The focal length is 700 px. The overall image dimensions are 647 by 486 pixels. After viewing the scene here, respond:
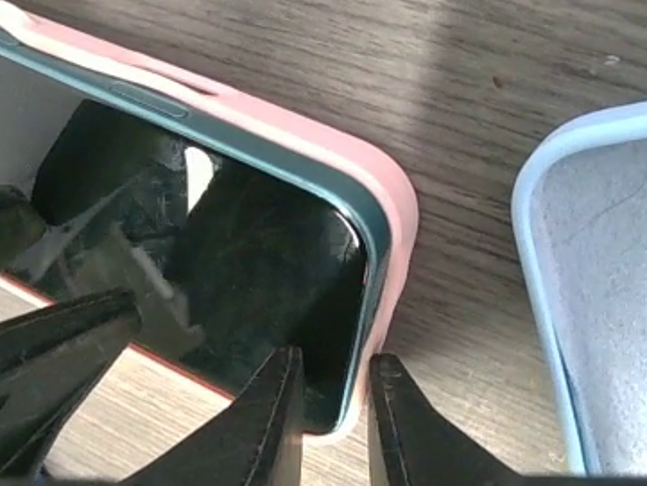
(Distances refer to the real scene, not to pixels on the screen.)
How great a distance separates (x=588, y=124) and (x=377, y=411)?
53 millimetres

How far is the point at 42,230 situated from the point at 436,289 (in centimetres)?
9.3

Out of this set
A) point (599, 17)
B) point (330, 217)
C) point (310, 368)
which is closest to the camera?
point (599, 17)

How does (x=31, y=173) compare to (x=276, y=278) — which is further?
(x=31, y=173)

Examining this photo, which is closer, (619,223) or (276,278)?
(619,223)

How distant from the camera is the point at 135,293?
0.164 m

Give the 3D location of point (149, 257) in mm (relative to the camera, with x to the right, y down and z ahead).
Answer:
(-38, 3, 154)

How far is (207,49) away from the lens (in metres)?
0.138

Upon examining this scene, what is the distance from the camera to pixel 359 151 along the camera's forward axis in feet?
0.415

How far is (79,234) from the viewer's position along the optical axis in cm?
16.3

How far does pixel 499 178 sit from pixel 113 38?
0.084 m

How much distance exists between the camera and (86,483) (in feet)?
0.118

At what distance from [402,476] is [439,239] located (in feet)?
0.203

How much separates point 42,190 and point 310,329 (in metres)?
0.071

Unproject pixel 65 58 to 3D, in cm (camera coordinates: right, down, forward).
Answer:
(-5.1, -3.6, 14.3)

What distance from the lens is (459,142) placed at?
0.400 ft

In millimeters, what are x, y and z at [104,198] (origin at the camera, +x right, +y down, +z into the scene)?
(-46, -9, 152)

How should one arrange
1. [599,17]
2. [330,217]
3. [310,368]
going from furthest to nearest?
[310,368], [330,217], [599,17]

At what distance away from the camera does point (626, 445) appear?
0.420 ft

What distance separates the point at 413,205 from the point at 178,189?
4.6 cm

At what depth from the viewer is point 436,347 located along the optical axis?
14.5 cm

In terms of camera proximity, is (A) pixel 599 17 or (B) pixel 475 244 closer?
(A) pixel 599 17

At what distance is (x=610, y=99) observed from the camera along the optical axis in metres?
0.107
